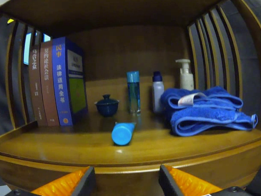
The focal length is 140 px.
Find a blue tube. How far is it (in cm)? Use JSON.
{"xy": [123, 133], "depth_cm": 21.4}
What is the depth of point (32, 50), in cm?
29.1
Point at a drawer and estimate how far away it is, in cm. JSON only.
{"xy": [127, 191], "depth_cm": 14.7}
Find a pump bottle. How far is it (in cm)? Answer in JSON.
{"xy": [185, 74], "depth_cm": 40.6}
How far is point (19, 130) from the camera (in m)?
0.269
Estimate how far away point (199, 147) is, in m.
0.179
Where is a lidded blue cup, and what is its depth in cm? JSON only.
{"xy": [107, 106], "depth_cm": 38.5}
